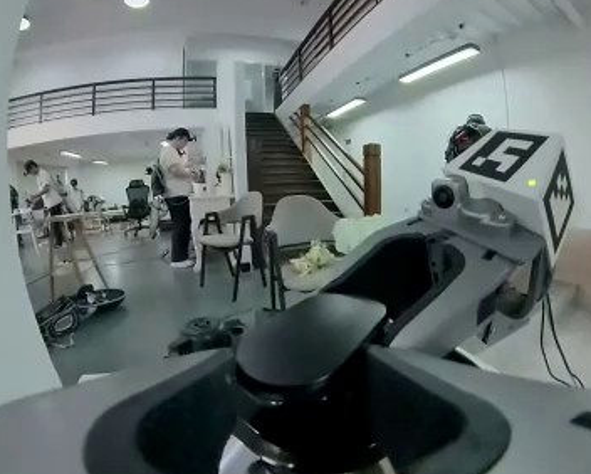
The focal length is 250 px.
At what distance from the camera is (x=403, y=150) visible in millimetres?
3840

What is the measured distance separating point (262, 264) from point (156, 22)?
630.4 centimetres

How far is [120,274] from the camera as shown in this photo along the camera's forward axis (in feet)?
8.295

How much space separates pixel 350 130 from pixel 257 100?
2493 mm

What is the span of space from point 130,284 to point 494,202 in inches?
109.32

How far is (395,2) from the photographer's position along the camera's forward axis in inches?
73.33

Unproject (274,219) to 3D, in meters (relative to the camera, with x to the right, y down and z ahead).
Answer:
(-0.108, -0.090, 1.293)

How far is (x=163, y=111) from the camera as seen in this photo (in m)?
5.079

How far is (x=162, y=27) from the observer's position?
14.558ft

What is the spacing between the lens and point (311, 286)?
995 mm

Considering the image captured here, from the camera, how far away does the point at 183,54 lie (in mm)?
4923

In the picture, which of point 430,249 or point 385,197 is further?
point 385,197

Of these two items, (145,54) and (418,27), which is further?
(145,54)

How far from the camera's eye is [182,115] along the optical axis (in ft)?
17.149

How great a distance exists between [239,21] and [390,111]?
427.9 cm

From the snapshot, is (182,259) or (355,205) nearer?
(182,259)

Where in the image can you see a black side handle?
(318,335)

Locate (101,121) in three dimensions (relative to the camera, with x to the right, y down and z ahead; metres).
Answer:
(-4.381, -2.565, 4.597)
